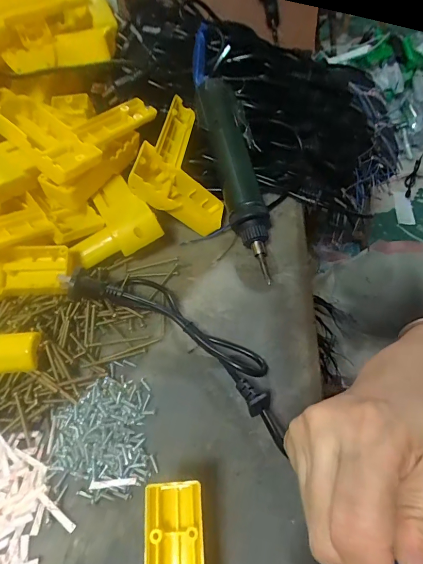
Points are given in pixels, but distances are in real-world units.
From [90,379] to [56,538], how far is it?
0.365 ft

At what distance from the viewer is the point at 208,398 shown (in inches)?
11.62

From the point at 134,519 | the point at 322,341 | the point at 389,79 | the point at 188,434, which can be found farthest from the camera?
the point at 389,79

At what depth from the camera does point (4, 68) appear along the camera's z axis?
0.387 m

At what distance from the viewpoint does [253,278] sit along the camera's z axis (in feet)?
1.228

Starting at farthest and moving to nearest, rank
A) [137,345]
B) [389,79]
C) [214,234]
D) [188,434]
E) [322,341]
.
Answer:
1. [389,79]
2. [322,341]
3. [214,234]
4. [137,345]
5. [188,434]

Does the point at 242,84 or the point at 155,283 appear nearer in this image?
the point at 155,283

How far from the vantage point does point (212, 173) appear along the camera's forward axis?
420mm

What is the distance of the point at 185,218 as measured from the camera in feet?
1.309

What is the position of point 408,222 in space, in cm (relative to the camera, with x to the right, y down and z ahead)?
(86.0, -26.0, 154.8)

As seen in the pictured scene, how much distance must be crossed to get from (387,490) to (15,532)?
0.252 m

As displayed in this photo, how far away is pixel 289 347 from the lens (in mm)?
319

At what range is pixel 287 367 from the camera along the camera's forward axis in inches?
12.13

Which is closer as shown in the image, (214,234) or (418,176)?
(214,234)

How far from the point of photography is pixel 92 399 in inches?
11.44

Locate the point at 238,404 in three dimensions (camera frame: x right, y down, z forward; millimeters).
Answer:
(22, 100, 289)

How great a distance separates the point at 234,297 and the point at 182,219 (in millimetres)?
110

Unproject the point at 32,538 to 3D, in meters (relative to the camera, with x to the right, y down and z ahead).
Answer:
(-0.123, 0.177, 0.244)

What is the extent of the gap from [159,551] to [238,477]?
0.075 metres

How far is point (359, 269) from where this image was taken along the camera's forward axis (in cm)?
135.8

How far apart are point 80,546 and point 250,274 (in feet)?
0.878

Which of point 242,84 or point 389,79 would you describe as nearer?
point 242,84

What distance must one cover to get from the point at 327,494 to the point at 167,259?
297 millimetres
